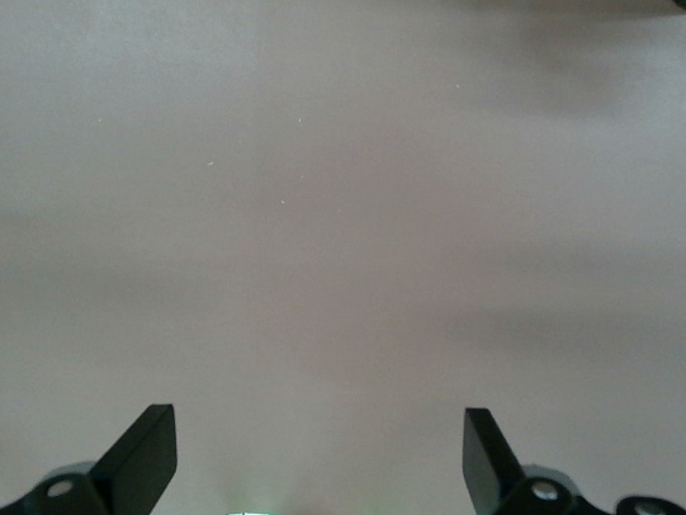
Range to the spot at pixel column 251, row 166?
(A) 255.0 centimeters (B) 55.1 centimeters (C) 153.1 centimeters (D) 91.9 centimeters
(B)
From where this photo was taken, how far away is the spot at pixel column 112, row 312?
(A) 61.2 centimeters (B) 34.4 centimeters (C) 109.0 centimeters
(A)
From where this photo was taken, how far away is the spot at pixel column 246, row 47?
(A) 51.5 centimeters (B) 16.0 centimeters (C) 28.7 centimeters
(A)
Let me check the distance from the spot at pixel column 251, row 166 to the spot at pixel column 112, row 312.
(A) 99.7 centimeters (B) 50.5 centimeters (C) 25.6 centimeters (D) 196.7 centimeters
(C)
